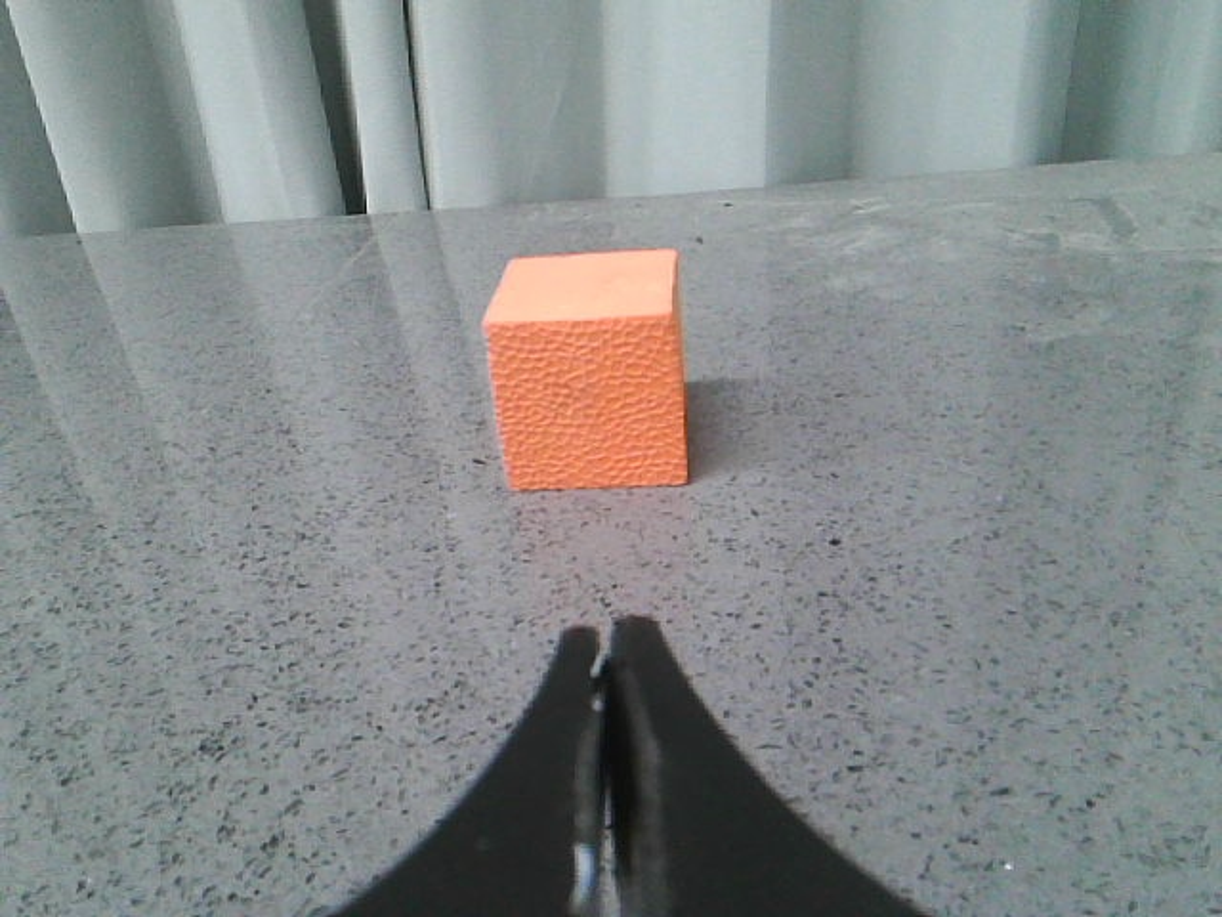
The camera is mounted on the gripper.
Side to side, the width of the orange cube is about 5.8 cm.
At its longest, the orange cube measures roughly 8.2 cm.
